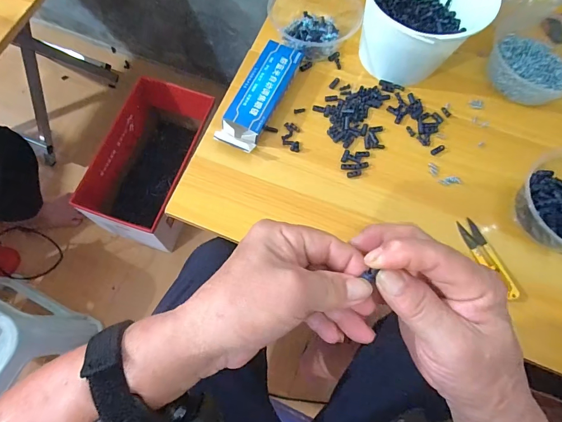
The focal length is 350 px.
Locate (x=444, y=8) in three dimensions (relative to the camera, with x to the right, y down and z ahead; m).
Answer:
(0.235, -0.293, 0.538)

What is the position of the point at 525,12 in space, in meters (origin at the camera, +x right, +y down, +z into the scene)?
(0.384, -0.315, 0.602)

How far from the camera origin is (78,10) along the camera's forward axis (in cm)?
104.4

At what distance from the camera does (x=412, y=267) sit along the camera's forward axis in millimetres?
218

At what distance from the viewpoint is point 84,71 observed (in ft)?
3.77

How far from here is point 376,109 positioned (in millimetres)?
529

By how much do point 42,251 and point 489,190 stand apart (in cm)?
101.3

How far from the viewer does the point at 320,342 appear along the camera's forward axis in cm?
76.3

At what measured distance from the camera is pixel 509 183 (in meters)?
0.50

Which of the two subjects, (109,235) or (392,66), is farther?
(109,235)

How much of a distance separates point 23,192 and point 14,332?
11.09 inches

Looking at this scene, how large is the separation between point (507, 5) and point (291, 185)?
461 millimetres

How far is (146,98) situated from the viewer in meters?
0.90

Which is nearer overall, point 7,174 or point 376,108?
point 376,108

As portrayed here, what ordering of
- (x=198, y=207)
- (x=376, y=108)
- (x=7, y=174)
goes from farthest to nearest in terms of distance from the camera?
(x=7, y=174), (x=376, y=108), (x=198, y=207)

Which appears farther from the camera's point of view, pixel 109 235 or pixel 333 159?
pixel 109 235

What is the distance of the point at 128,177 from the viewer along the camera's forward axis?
93.2 centimetres

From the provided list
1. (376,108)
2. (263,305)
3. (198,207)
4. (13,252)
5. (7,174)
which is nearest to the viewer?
(263,305)

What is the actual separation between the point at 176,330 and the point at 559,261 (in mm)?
573

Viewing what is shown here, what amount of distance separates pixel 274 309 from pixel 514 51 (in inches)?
22.67

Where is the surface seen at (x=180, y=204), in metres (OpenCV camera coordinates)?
(-0.137, -0.009, 0.470)

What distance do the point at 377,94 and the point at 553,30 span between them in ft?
1.01

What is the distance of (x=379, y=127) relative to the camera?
0.52 meters
